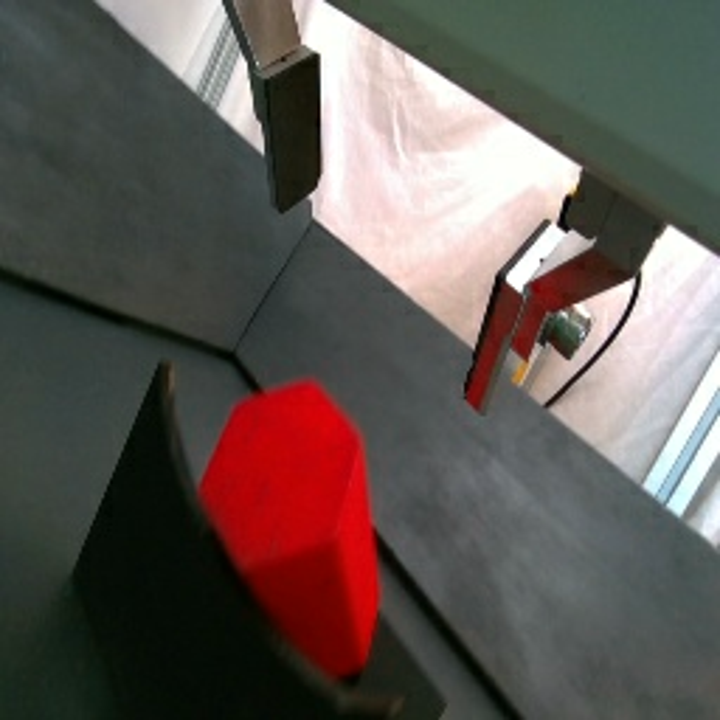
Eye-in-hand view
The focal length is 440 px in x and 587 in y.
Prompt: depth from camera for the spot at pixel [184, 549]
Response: 14 cm.

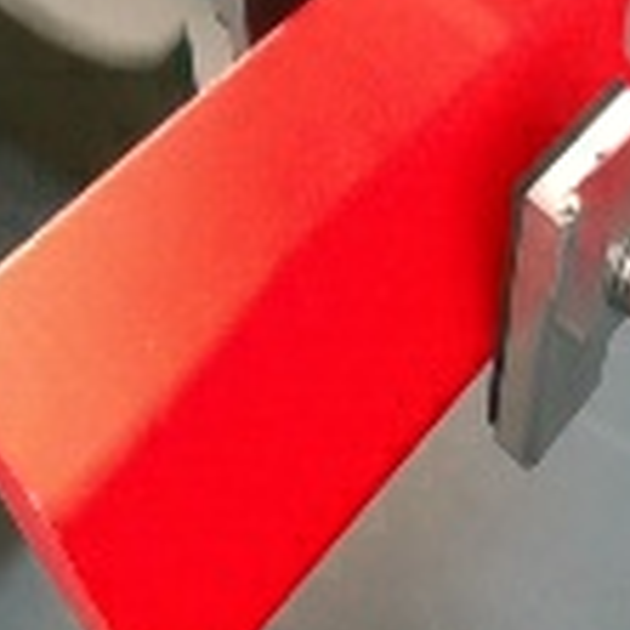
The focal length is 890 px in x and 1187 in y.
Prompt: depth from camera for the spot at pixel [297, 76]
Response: 12 cm.

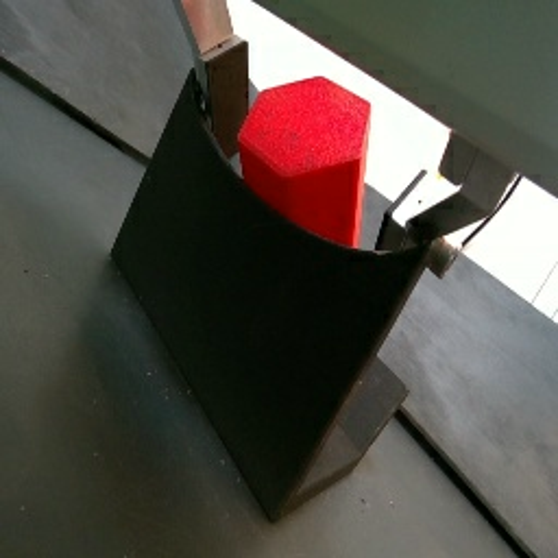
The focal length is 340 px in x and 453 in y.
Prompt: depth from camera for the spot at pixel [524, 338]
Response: 34 cm.

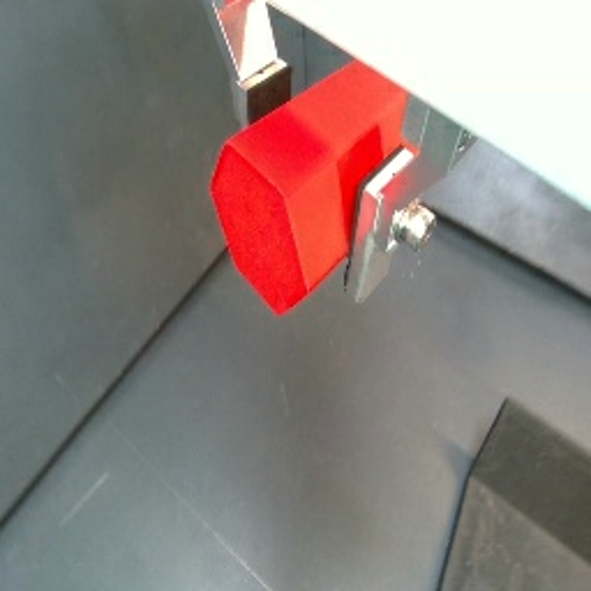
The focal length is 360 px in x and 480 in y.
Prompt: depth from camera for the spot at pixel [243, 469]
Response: 22 cm.

